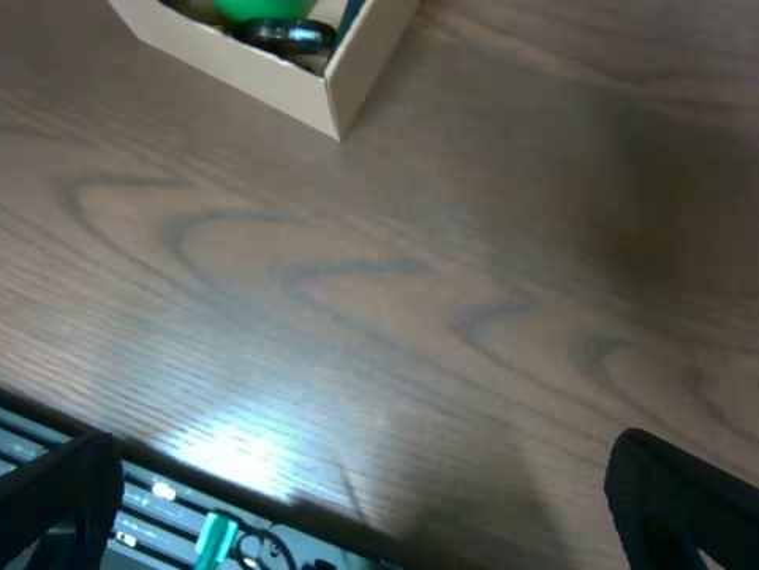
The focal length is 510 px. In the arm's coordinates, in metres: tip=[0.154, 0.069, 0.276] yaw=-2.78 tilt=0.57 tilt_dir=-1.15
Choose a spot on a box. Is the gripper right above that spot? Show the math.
Box: pixel (321, 100)
Spot straight below the gripper: (375, 385)
Offset right in the image ≈ -0.035 m
Offset up in the image ≈ 0.190 m
Image right, in the arm's axes = (cos(yaw), sin(yaw)) = (cos(-2.78), sin(-2.78)) = (-0.935, -0.354)
Image up, in the arm's axes = (-sin(yaw), cos(yaw)) = (0.354, -0.935)
Move = offset right × image right + offset up × image up = -0.035 × (-0.935, -0.354) + 0.190 × (0.354, -0.935) = (0.100, -0.165) m
New position = tip + move = (0.154, 0.069) + (0.100, -0.165) = (0.254, -0.096) m
Distance to move = √(0.100² + (-0.165)²) = 0.193 m
Lined up (within 0.02 m)? 0.193 ≥ 0.02, so no
